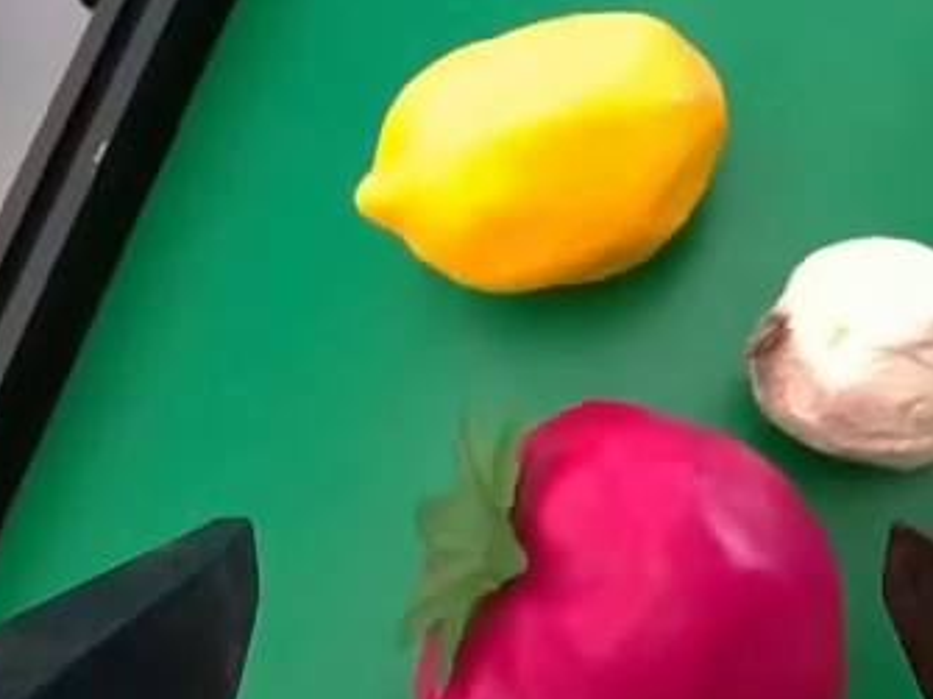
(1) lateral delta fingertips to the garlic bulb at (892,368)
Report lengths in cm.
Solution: right by 5.1 centimetres
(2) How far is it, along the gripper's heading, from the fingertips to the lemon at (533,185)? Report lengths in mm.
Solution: 60 millimetres
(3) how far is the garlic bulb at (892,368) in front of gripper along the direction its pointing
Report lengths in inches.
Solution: 1.5 inches
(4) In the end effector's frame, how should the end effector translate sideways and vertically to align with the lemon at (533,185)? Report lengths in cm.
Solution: left by 0.5 centimetres and up by 4.0 centimetres
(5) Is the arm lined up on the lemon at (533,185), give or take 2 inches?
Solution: yes
